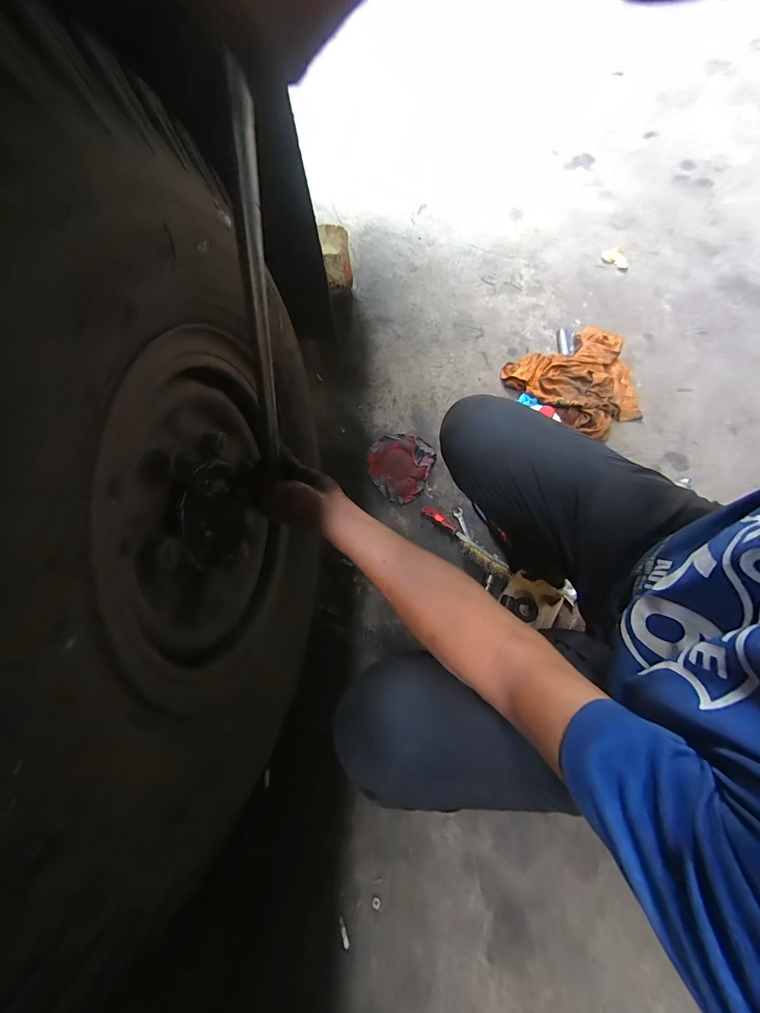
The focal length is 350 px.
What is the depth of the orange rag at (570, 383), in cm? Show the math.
Opposite edges: (505, 388), (620, 336)
Physical size ≈ 33.6 cm
Apparent size = √((620 − 505)² + (388 − 336)²) = 126 px
Depth = focal length × physical size / apparent size = 350 × 33.6 / 126 = 93.3 cm
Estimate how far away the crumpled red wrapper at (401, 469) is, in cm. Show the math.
Opposite edges: (401, 433), (401, 505)
Physical size ≈ 18.2 cm
Apparent size = 505 − 433 = 72 px
Depth = focal length × physical size / apparent size = 350 × 18.2 / 72 = 88.5 cm
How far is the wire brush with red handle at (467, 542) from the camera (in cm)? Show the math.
Opposite edges: (423, 508), (508, 578)
Physical size ≈ 25.6 cm
Apparent size = √((508 − 423)² + (578 − 508)²) = 110 px
Depth = focal length × physical size / apparent size = 350 × 25.6 / 110 = 81.5 cm
